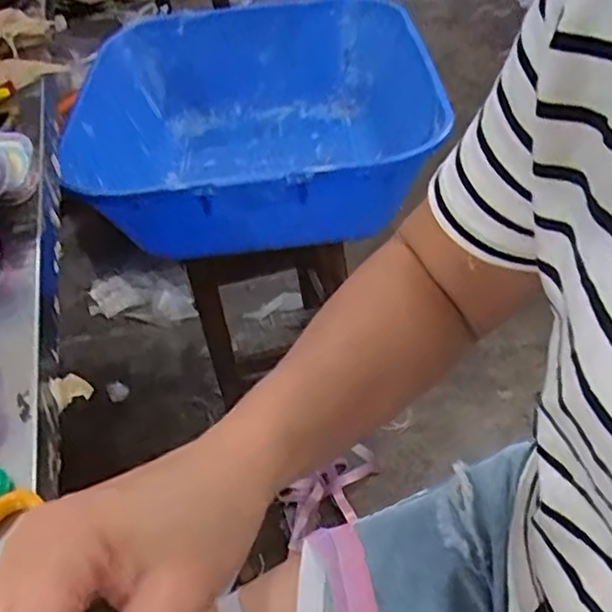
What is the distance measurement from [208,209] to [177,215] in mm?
37

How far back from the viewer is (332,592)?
418 mm

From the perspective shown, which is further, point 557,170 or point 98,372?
point 98,372

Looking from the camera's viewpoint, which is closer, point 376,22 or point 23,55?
point 23,55

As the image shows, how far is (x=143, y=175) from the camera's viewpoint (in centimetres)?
108.3

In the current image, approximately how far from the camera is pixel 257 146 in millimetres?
1188

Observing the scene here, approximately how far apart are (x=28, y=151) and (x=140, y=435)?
3.206ft

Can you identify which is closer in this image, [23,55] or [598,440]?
[598,440]

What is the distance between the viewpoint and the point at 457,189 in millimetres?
328

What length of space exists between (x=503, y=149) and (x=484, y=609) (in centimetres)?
27.2

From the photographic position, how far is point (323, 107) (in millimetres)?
1210

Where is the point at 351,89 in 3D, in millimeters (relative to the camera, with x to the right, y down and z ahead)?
(83, -392, 1208)

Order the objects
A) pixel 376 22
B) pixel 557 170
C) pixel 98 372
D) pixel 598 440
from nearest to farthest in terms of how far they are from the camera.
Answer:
1. pixel 598 440
2. pixel 557 170
3. pixel 376 22
4. pixel 98 372

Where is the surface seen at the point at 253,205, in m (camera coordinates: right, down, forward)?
(-0.065, -0.123, 0.810)

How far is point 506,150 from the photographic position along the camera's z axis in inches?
11.44

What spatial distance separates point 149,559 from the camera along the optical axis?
207mm

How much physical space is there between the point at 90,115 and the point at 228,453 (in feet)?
2.520

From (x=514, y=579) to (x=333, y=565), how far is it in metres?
0.115

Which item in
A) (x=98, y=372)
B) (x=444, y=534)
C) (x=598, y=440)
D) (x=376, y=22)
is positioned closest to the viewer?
(x=598, y=440)

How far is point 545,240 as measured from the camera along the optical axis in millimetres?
289

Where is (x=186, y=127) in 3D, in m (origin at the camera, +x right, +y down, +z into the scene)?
(-0.216, -0.322, 1.205)

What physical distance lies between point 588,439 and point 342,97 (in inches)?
41.87

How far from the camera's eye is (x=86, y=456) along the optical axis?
4.515 ft
